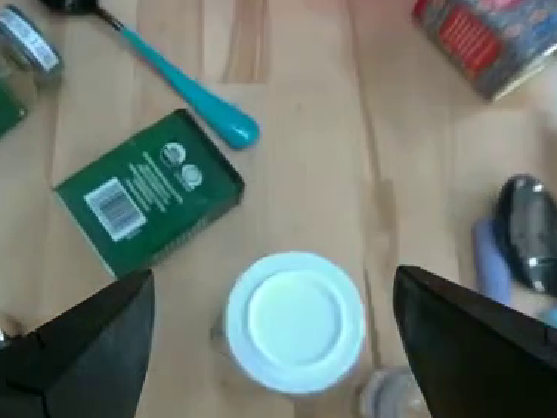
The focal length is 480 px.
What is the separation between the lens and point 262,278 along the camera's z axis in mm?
158

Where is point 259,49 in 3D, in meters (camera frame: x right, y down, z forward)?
(-0.013, -0.102, 0.308)

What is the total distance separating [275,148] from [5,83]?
0.151 metres

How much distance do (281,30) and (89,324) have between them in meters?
0.276

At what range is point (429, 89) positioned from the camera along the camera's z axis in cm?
31.4

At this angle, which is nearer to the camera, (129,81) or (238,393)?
(238,393)

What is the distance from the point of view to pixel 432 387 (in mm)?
102

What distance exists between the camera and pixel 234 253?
0.868 ft

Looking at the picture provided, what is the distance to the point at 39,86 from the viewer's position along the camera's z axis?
10.53 inches

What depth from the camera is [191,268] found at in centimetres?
25.9

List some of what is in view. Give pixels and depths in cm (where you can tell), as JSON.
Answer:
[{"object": "green tin", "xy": [151, 191], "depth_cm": 23.9}, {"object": "white-lidded seasoning jar", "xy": [296, 318], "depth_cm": 15.4}, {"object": "small clear jar", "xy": [398, 402]}]

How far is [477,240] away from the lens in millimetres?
280

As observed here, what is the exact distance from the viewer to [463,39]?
0.303 metres

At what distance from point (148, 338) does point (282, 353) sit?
0.199 feet

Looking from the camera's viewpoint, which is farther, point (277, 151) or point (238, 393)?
point (277, 151)

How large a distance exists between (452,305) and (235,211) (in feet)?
0.619

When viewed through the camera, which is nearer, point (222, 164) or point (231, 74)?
point (222, 164)

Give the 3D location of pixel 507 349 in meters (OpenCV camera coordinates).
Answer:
(0.036, 0.022, 0.078)
